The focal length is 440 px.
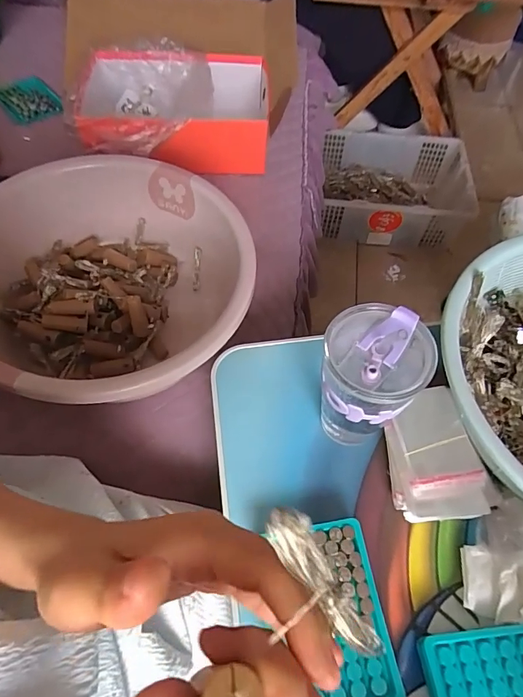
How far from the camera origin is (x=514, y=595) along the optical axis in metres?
0.355

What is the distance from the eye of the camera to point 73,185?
568mm

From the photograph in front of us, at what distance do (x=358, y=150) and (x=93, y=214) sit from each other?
3.271ft

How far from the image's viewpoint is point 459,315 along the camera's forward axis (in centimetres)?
40.3

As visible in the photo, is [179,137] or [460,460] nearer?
[460,460]

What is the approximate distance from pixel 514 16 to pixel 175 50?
123.7cm

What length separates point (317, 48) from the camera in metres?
1.239

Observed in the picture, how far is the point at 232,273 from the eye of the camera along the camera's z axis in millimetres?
585

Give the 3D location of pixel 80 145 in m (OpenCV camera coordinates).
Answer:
(-0.282, -0.317, 0.678)

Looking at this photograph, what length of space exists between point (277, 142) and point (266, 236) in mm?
220

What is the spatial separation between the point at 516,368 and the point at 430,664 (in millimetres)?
258

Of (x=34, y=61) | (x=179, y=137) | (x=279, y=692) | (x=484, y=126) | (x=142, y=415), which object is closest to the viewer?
(x=279, y=692)

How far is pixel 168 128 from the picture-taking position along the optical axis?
65.0cm

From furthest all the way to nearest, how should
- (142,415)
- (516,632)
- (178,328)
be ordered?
(178,328) → (142,415) → (516,632)

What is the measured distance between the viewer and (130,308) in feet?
1.717

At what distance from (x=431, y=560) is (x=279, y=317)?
352mm

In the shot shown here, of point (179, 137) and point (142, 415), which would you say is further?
point (179, 137)

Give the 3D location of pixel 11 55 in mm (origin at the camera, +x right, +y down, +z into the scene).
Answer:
(-628, -736, 1094)

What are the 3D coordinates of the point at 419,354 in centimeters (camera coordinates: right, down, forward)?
(12.2, 0.5, 33.6)

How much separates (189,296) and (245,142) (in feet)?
0.878

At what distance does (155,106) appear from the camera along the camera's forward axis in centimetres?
77.1

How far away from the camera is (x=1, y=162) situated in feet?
2.414

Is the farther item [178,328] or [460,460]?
[178,328]
